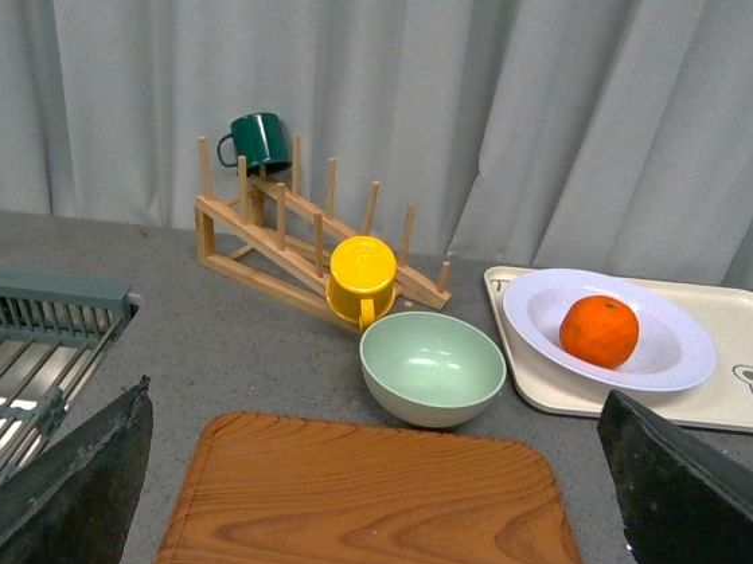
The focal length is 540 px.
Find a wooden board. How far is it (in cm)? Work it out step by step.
Pixel: (365, 528)
Opposite edges: (171, 516), (566, 516)
Size in pixels = 566 - 171 = 395 px
Actual size ≈ 31.0 cm
Depth = focal length · actual size / size in pixels = 540 · 31.0 / 395 = 42.4 cm
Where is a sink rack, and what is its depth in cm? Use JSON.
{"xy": [0, 367], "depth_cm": 64.5}
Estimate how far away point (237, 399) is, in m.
0.526
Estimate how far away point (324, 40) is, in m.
0.669
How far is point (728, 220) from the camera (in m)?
0.721
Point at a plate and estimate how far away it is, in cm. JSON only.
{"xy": [672, 359], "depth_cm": 59.6}
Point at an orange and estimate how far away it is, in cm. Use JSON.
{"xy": [599, 332], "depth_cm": 55.2}
